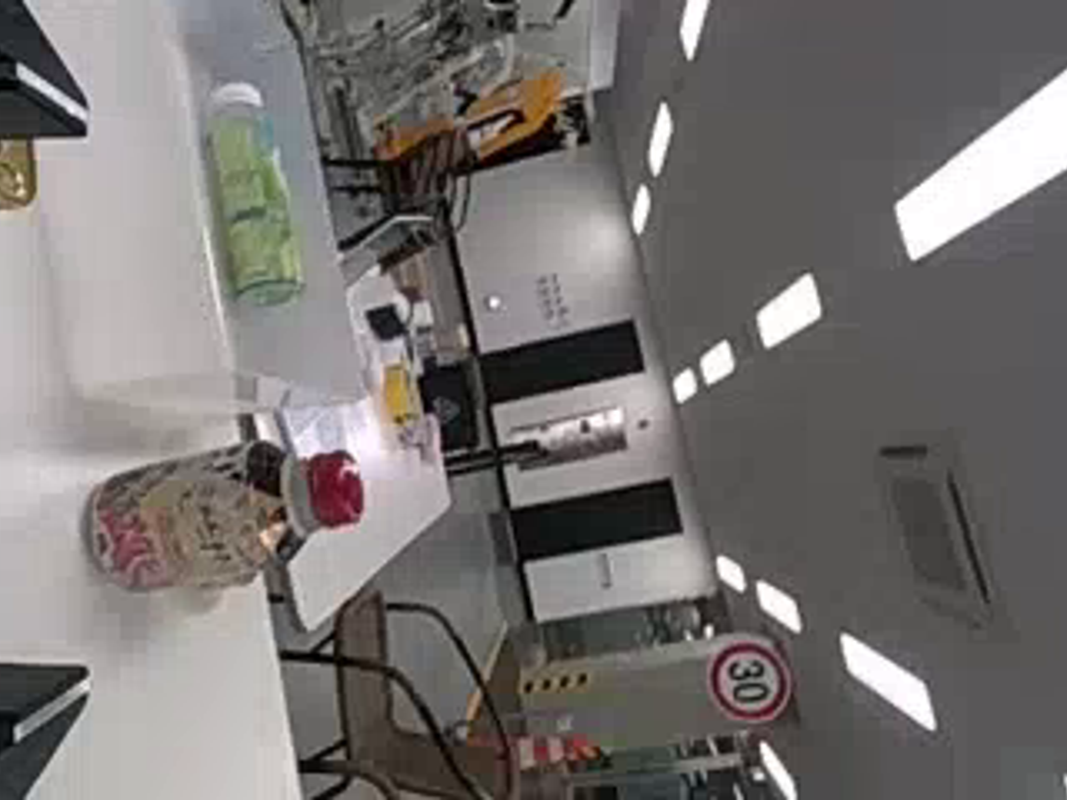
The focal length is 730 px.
The real-world length of the bottle near (x=198, y=518) comes to approximately 135 mm.
A gripper closing on the bottle near (x=198, y=518) needs an opening of about 68 mm.
